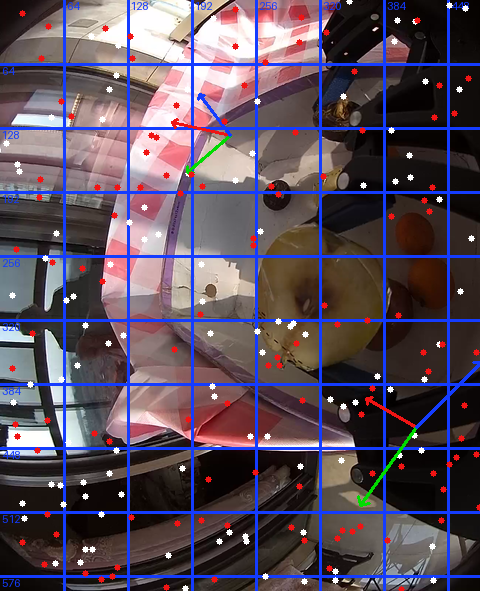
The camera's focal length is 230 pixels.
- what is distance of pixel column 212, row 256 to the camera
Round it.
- Roughly 30 cm.
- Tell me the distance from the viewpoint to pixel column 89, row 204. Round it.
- It's 37 cm away.
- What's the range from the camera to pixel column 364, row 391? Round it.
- About 7 cm from the camera.
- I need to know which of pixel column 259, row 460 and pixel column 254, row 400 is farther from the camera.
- That would be pixel column 259, row 460.
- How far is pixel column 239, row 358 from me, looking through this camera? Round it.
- 19 cm.
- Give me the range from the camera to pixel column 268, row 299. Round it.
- Somewhere near 11 cm.
